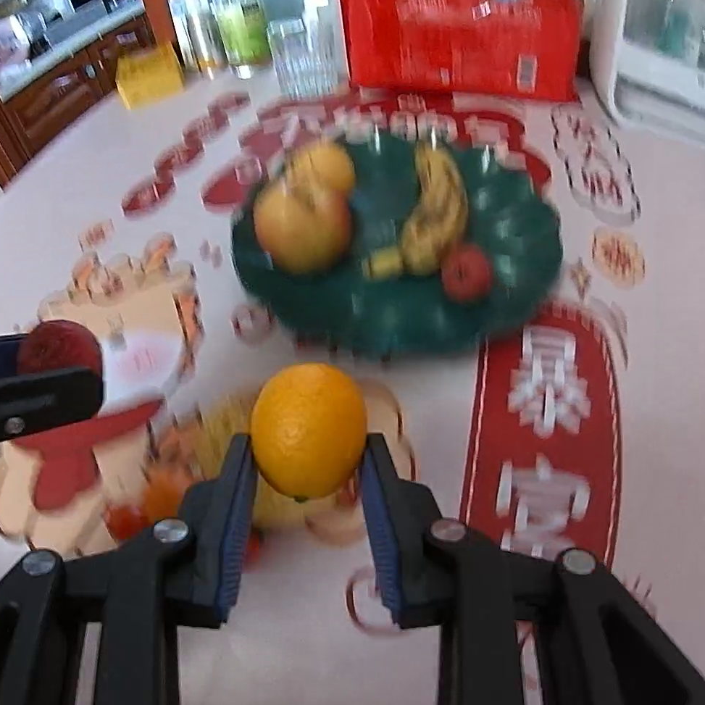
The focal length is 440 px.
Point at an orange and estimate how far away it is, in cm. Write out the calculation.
Pixel: (306, 425)
Edges: (308, 364), (308, 498)
Span in the image = 498 - 364 = 134 px
Physical span ≈ 3.5 cm
Depth = focal length * physical span / span in the image = 440 * 3.5 / 134 = 11.5 cm
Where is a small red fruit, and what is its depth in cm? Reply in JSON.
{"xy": [468, 274], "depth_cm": 25.7}
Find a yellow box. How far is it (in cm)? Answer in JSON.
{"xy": [145, 75], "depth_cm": 55.7}
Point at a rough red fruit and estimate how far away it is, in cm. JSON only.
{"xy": [57, 343], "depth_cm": 14.1}
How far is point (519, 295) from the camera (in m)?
0.254
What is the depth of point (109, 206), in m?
0.418
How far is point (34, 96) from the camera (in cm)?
111.9
